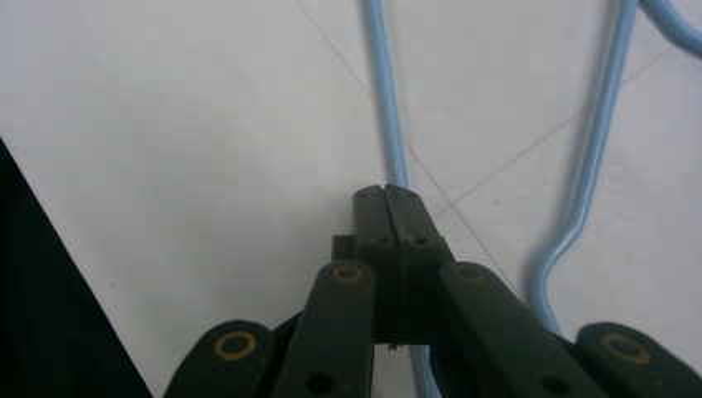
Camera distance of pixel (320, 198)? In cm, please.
11.5
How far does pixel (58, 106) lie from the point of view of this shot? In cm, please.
12.1
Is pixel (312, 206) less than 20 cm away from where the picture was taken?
Yes.
